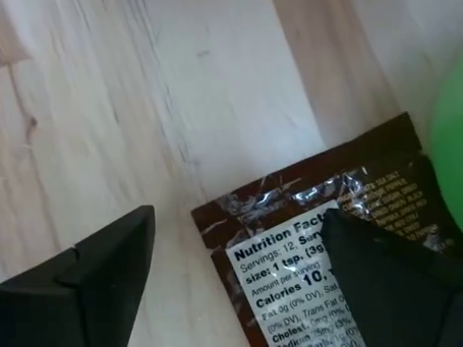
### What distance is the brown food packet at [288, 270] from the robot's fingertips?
approx 2.1 centimeters

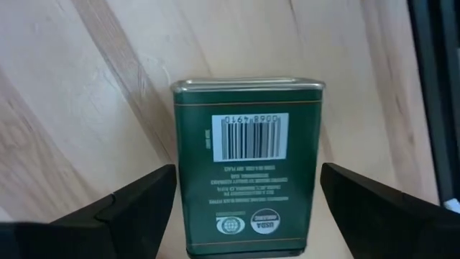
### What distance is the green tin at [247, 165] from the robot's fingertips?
approx 1.9 centimeters

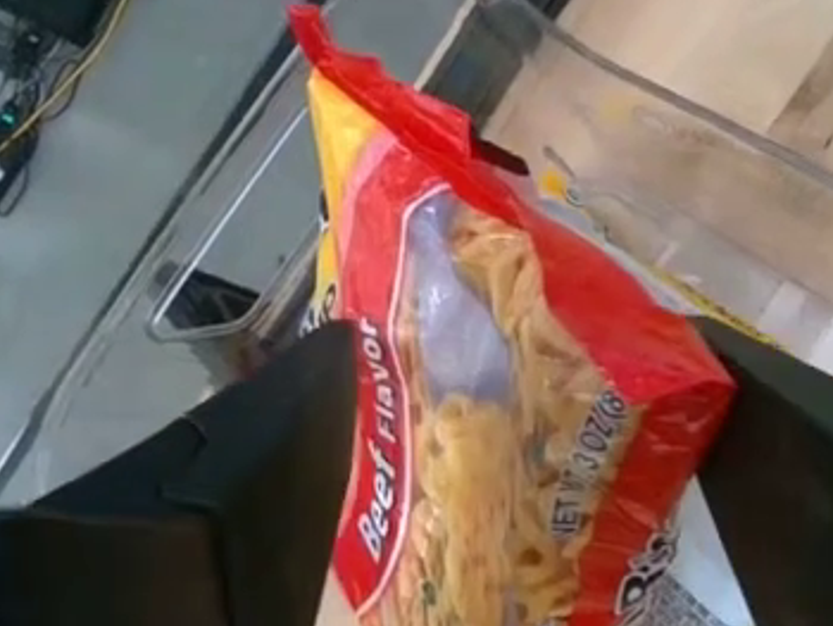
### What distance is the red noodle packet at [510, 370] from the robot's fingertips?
approx 2.0 centimeters

